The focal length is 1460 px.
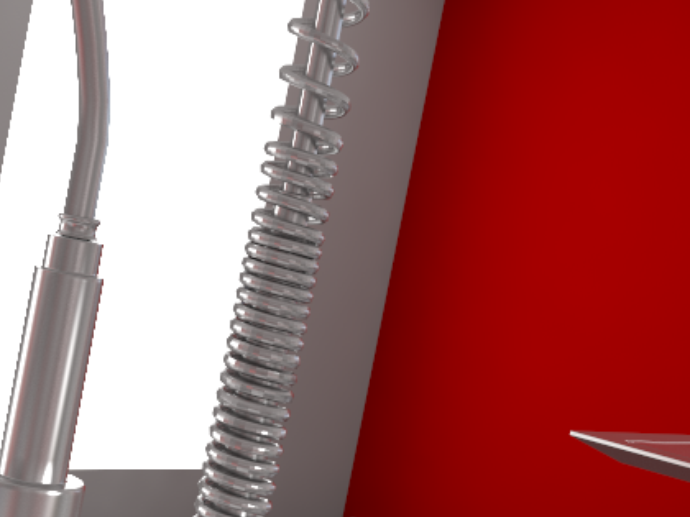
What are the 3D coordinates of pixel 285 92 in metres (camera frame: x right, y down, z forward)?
(-0.24, -0.66, 5.84)

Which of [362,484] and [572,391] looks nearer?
[572,391]

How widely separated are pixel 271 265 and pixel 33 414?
13 centimetres

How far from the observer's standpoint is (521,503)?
5.99m

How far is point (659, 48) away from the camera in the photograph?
5.83 metres

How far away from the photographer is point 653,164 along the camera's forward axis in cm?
579

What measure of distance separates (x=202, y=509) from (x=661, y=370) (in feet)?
17.1

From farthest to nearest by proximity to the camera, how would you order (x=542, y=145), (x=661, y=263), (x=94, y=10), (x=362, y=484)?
(x=362, y=484) > (x=542, y=145) > (x=661, y=263) > (x=94, y=10)

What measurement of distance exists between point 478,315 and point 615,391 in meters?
0.72

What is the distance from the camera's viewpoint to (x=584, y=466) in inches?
230

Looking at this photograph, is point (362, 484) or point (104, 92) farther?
point (362, 484)

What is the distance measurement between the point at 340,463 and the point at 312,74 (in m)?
5.94

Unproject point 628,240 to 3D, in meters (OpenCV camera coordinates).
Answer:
(1.13, -0.07, 5.82)

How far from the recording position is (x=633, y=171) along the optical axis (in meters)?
5.84

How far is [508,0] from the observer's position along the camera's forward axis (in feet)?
20.7

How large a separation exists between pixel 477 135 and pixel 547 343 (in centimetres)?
98

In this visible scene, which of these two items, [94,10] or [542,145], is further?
[542,145]

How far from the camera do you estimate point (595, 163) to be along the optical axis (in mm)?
5952

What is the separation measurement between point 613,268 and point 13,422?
17.8ft

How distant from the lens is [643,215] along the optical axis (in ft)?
19.0

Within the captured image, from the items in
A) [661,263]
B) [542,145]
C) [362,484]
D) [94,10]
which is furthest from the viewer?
[362,484]

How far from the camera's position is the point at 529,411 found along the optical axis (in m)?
6.02

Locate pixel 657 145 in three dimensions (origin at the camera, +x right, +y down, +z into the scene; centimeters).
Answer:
(123, -45, 579)
